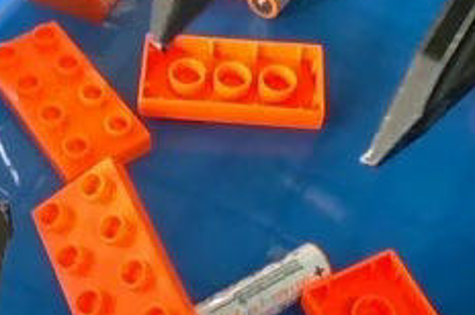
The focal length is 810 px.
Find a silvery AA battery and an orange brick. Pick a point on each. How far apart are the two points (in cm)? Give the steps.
Silvery AA battery: pixel (248, 303), depth ≈ 22.3 cm
Orange brick: pixel (125, 297), depth ≈ 21.8 cm
Gap in the image plane ≈ 3.3 cm
Depth gap = 22.3 − 21.8 = 0.5 cm
Straight-line distance = √(gap in the image plane² + depth gap²) = √(3.3² + 0.5²) = 3.3 cm
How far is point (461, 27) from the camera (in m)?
0.185
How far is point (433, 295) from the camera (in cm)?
23.5
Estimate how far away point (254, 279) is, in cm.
22.8
